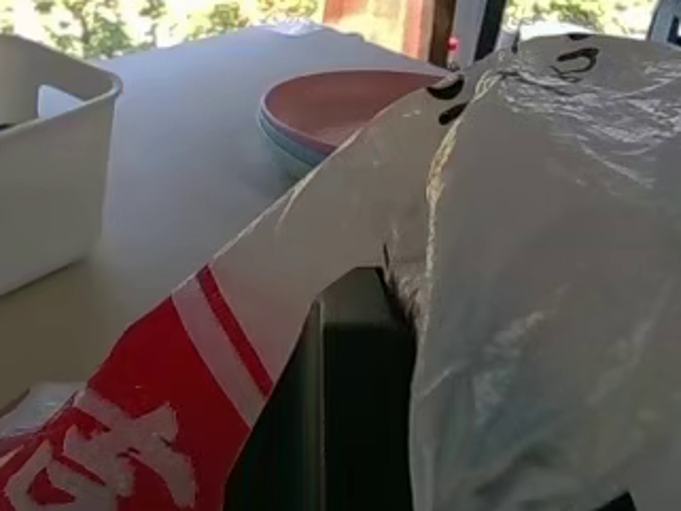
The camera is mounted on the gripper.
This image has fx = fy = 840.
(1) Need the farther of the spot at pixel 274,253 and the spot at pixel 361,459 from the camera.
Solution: the spot at pixel 274,253
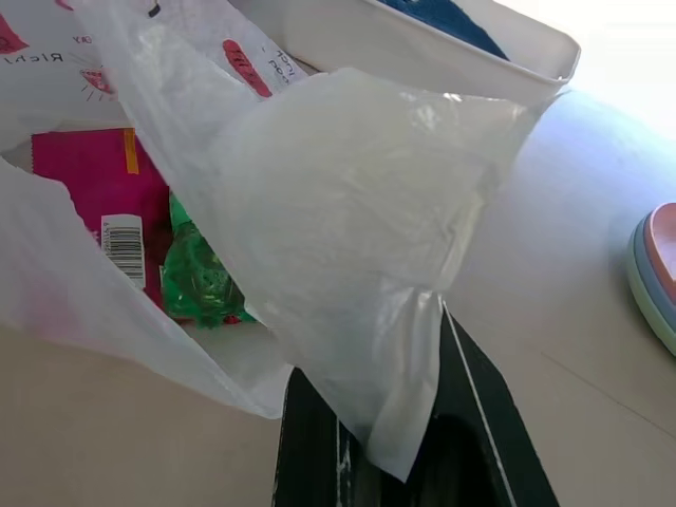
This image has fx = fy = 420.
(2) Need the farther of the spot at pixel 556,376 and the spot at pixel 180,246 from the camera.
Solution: the spot at pixel 556,376
